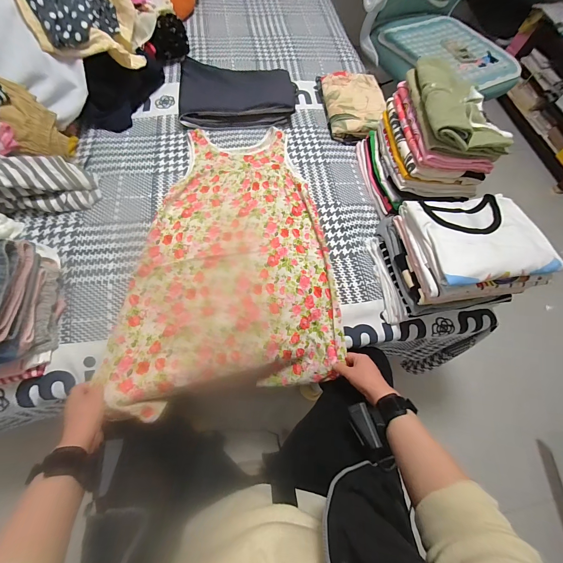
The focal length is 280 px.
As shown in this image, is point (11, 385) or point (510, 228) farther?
point (510, 228)

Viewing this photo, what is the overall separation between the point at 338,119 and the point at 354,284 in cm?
50.6

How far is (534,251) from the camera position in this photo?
542mm

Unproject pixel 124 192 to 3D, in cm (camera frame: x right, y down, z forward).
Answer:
(-37.9, -21.5, 68.7)

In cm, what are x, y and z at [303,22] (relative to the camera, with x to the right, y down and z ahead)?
(8.4, -98.8, 108.4)

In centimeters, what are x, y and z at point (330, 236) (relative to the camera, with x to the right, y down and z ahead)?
(12.2, -11.1, 70.2)

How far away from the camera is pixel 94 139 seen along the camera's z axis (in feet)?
2.50

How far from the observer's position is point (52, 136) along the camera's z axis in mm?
629

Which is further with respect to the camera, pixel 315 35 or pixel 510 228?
pixel 315 35

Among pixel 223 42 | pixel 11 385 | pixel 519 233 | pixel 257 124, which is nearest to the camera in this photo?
pixel 11 385

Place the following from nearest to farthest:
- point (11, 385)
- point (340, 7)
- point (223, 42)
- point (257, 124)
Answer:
point (11, 385), point (257, 124), point (223, 42), point (340, 7)

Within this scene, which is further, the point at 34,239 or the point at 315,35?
the point at 315,35

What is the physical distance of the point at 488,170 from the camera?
0.62m

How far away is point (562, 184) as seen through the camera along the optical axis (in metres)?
1.38

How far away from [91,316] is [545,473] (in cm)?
142.6

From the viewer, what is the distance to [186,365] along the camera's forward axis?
0.53 m

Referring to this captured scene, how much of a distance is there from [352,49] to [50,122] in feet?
3.30

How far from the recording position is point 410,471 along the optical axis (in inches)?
14.72

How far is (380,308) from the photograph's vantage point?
0.65 metres

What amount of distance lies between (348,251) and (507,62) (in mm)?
1059

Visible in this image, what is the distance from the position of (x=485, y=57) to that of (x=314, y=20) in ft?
2.14

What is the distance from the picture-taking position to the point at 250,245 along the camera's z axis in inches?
25.54

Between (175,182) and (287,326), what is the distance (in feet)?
1.50
